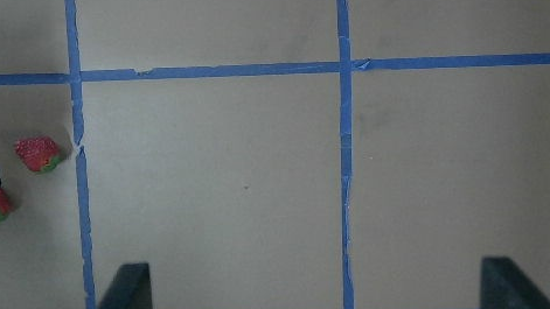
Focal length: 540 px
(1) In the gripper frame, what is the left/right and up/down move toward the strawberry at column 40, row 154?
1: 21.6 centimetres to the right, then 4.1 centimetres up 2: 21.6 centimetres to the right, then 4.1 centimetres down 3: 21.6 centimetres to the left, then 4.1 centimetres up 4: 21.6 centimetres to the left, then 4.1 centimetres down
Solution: 4: 21.6 centimetres to the left, then 4.1 centimetres down
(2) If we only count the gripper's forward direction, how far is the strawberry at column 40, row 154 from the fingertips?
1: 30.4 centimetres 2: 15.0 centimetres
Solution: 1: 30.4 centimetres
